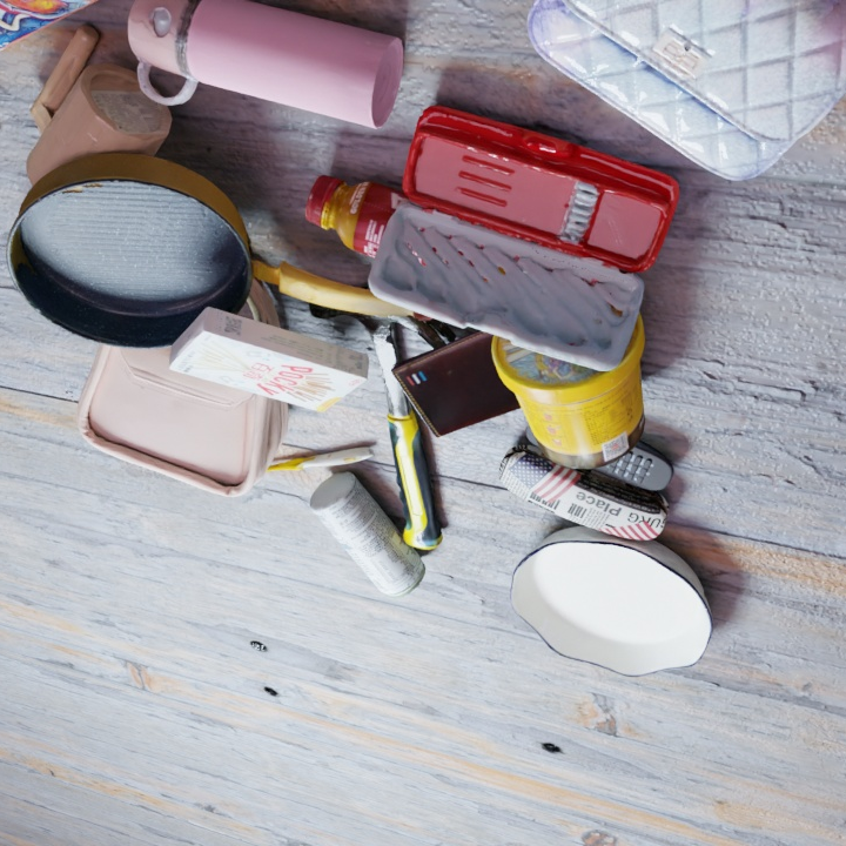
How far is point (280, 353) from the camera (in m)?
0.938
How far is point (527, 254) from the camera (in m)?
0.773
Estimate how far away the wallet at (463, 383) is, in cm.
94.5
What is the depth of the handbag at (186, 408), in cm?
103.4
